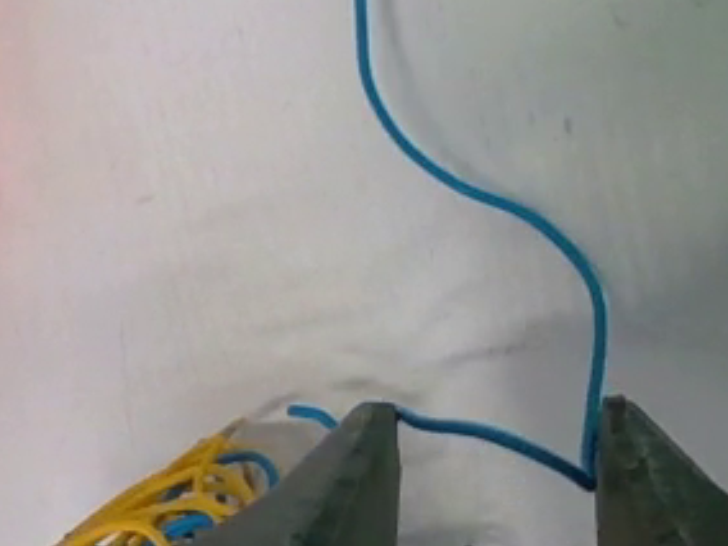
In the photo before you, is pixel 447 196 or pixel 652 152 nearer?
pixel 652 152

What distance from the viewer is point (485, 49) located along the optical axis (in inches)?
6.87

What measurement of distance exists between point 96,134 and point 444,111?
0.09 meters

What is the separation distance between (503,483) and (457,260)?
3.8 centimetres

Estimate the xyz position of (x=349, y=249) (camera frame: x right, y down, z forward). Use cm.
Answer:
(-0.2, -0.4, 19.7)

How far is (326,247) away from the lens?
0.20 meters

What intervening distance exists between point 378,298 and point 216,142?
4.6 cm

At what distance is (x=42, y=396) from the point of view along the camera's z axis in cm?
25.8

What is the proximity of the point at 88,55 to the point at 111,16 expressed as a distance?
0.035 feet

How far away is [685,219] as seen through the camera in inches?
6.16

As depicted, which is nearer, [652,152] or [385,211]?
[652,152]

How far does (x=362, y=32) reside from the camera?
0.620ft

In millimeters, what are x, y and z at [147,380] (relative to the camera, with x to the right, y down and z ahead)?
(-43, 22, 235)

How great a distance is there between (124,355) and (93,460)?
0.090ft

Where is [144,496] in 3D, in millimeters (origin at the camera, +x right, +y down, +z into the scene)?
(-39, 41, 207)

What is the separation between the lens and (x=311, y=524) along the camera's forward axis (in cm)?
10.0

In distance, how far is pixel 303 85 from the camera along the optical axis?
0.20m

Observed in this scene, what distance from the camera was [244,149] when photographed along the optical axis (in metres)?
0.21

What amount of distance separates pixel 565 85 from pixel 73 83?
115 mm

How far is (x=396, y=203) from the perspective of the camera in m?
0.19
